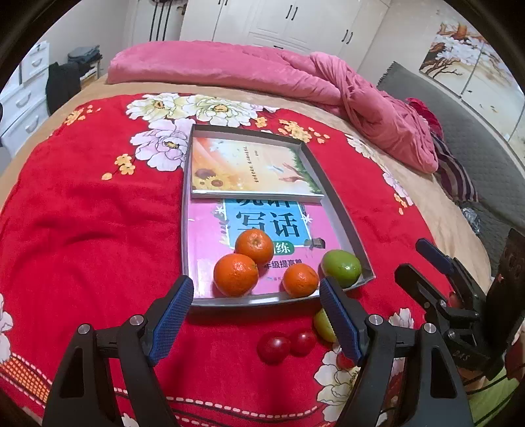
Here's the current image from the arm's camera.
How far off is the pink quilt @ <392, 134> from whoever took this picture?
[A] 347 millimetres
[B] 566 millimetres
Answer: B
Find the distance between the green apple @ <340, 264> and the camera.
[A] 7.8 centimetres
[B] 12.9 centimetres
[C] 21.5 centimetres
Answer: C
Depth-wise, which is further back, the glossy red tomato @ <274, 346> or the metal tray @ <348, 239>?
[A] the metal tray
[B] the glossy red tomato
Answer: A
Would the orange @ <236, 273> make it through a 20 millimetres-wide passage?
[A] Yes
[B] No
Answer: B
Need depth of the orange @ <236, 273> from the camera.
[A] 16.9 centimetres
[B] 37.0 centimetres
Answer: A
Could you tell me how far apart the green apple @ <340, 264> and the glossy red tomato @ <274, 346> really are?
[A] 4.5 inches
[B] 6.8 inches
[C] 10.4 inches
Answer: A
